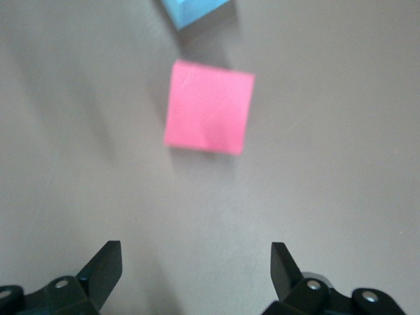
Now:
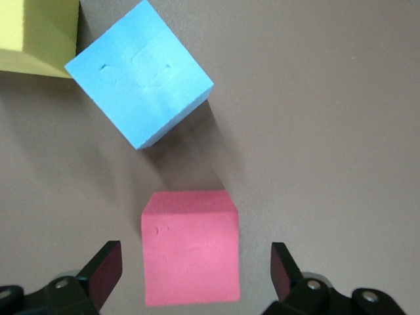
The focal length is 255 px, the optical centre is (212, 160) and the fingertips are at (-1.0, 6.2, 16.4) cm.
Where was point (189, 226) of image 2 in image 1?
[212, 80]
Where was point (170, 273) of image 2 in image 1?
[190, 116]
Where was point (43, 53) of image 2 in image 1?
out of view
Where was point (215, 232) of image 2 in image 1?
[233, 89]
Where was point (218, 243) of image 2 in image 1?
[234, 99]
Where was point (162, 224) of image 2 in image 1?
[189, 76]
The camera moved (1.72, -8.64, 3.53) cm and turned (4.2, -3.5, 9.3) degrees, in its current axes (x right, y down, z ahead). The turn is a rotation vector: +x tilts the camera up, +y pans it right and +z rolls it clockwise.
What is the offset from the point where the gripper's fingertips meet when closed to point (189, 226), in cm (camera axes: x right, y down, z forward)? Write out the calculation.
Match in image 1: (212, 80)
Lens distortion: small
Corrected for the turn = (212, 80) rotated by (-4.2, 3.5, -9.3) degrees = (216, 100)
Shift in y = 100 - 226 = -126 px
Pixels from centre = 100 - 160 = -60 px
Depth = (focal length * move down - pixels from centre * move ahead) / shift = (255 * (-8.64) - (-60) * 3.53) / (-126) = (-2203.2 - (-211.8)) / (-126) = -1991.4 / (-126) = 15.8 cm
Right of the camera = (x - centre x) * depth / focal length = (189 - 212) * 15.8 / 255 = -1.4 cm
Down from the camera = (y - centre y) * depth / focal length = (226 - 160) * 15.8 / 255 = 4.1 cm
From the fingertips = (right, down, depth) - fingertips = (-1.4, 4.1, 15.8) - (-1.0, 6.2, 16.4) = (-0.4, -2.1, -0.6) cm
Between the fingers? no
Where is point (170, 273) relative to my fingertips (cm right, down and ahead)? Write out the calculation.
Match in image 1: (190, 116)
Lens distortion: small
Corrected for the turn = (190, 116) rotated by (-4.2, 3.5, -9.3) degrees = (200, 138)
Shift in y = 138 - 273 = -135 px
Pixels from centre = 138 - 160 = -22 px
Depth = (focal length * move down - pixels from centre * move ahead) / shift = (255 * (-8.64) - (-22) * 3.53) / (-135) = (-2203.2 - (-77.66)) / (-135) = -2125.54 / (-135) = 15.7 cm
Right of the camera = (x - centre x) * depth / focal length = (170 - 212) * 15.7 / 255 = -2.6 cm
Down from the camera = (y - centre y) * depth / focal length = (273 - 160) * 15.7 / 255 = 7.0 cm
From the fingertips = (right, down, depth) - fingertips = (-2.6, 7.0, 15.7) - (-1.0, 6.2, 16.4) = (-1.6, 0.8, -0.7) cm
Between the fingers? yes
